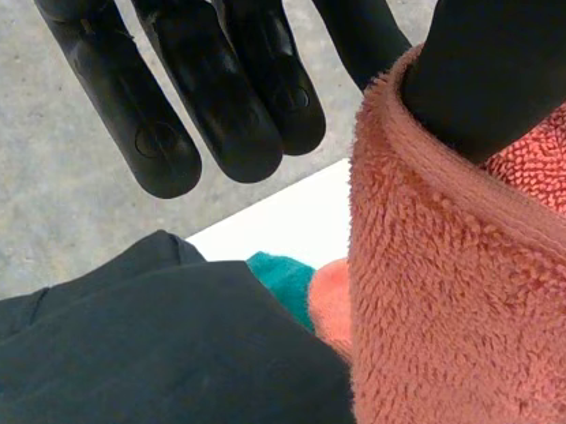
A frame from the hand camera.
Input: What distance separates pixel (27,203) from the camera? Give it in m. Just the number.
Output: 0.613
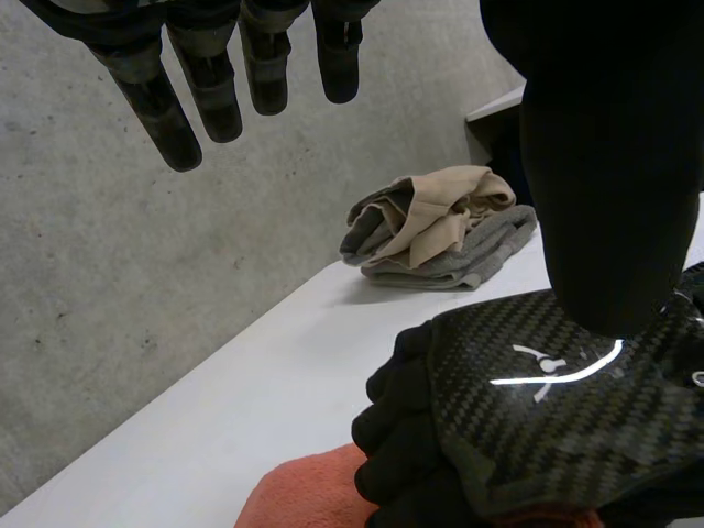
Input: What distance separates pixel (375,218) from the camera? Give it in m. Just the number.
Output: 0.603
